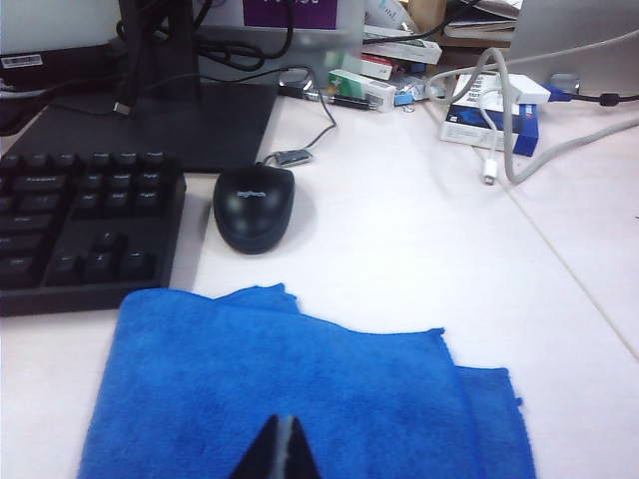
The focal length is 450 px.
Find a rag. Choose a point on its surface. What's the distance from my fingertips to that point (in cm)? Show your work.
Where the fingertips would meet: at (283, 422), depth ≈ 9.5 cm
Rag: at (301, 370), depth ≈ 21.9 cm
Forward = object depth - fingertip depth = 21.9 - 9.5 = 12.4 cm
Right of the fingertips ≈ -0.4 cm
Down from the fingertips ≈ 2.5 cm
Total distance = √(forward² + right² + down²) = √(12.4² + (-0.4)² + 2.5²) = 12.7 cm
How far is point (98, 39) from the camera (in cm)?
55.5
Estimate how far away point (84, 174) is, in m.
0.33
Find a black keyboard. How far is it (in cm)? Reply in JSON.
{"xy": [85, 225], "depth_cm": 29.9}
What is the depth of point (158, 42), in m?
0.48
